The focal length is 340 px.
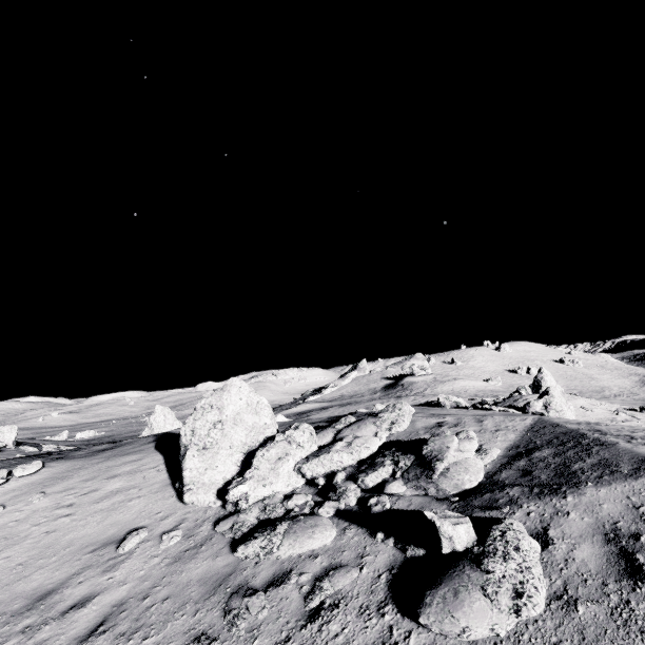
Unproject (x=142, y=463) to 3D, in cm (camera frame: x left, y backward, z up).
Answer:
(707, -1313, -562)

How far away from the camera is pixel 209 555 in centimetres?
692

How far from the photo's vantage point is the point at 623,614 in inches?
144

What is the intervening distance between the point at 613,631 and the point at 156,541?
8.60 m

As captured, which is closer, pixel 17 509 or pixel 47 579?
pixel 47 579

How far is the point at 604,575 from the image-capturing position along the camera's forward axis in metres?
4.11

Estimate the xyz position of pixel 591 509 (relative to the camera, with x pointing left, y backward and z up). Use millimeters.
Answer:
(-4126, -5105, -2901)

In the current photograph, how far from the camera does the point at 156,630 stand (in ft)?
17.5

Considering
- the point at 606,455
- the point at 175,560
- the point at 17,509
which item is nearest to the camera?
the point at 606,455

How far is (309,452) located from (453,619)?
592 centimetres

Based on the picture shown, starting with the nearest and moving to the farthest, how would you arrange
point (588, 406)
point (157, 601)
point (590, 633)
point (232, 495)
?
point (590, 633)
point (157, 601)
point (232, 495)
point (588, 406)

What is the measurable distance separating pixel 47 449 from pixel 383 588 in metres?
36.8

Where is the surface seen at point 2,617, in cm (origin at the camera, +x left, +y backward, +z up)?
(631, -653, -586)

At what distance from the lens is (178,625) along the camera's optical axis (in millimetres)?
5321

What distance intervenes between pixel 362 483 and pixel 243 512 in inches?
117

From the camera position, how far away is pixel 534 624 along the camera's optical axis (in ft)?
12.6

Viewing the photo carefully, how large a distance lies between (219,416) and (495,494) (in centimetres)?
829

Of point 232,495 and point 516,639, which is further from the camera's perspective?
point 232,495

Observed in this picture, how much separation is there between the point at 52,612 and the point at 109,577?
972 millimetres

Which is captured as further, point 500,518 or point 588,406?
point 588,406

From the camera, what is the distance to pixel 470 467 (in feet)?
21.9

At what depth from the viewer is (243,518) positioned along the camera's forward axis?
7828mm

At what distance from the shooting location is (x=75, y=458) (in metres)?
15.6
